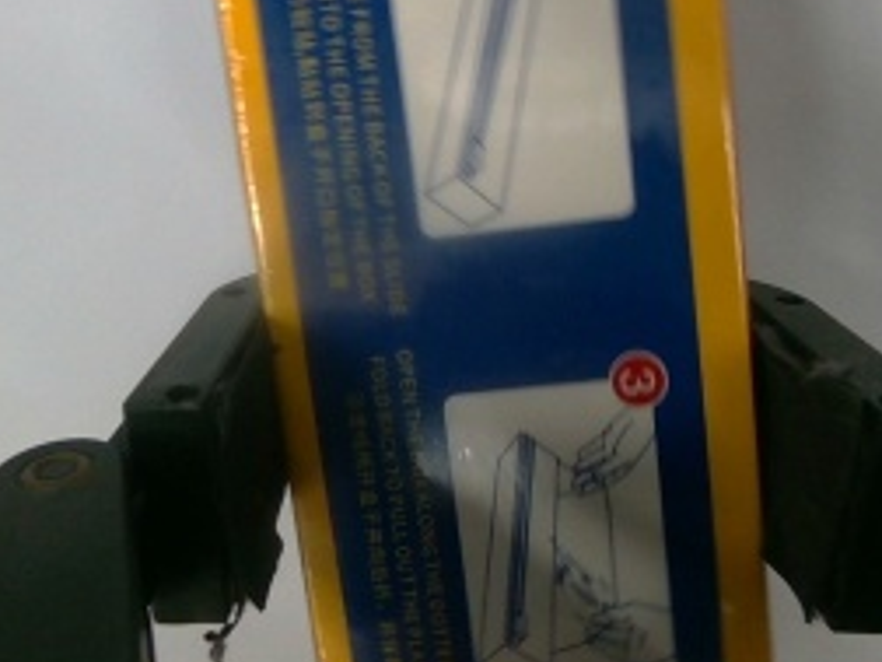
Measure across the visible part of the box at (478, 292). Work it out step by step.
Real size ≈ 5.0 cm
Opposite edges: (267, 310), (741, 271)
Size in pixels = √((741 − 267)² + (310 − 271)²) = 476 px
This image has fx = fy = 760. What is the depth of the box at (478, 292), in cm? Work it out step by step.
Depth = focal length × real size ÷ size in pixels = 760 × 5.0 ÷ 476 = 8.0 cm
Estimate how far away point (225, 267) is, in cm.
14.1
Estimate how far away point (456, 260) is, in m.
0.08
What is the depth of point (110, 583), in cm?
5.6
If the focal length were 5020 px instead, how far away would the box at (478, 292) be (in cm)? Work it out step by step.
Depth = focal length × real size ÷ size in pixels = 5020 × 5.0 ÷ 476 = 52.7 cm
